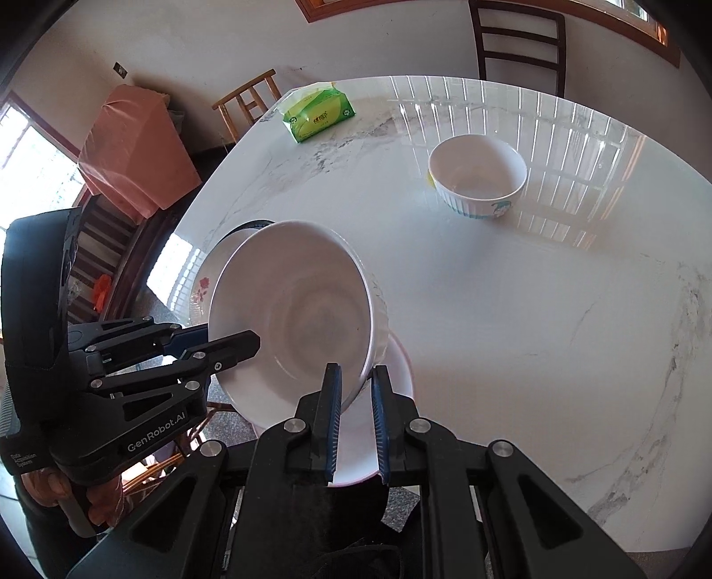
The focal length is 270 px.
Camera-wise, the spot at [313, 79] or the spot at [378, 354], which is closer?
Between the spot at [313, 79] and the spot at [378, 354], the lens is nearest to the spot at [378, 354].
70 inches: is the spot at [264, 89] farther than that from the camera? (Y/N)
N.
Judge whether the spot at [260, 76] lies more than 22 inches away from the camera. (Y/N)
Y.
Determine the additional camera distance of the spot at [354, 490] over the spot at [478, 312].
The front-to-back separation from the spot at [478, 312] back to the spot at [354, 490] is 4.0 inches.
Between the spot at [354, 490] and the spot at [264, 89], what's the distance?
The vector from the spot at [354, 490] to the spot at [264, 89] has a length of 68.9 inches.
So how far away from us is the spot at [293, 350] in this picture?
The spot at [293, 350] is at a depth of 7.3 inches.
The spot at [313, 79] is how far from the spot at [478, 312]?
The estimated distance from the spot at [313, 79] to the spot at [478, 312] is 57.1 inches.
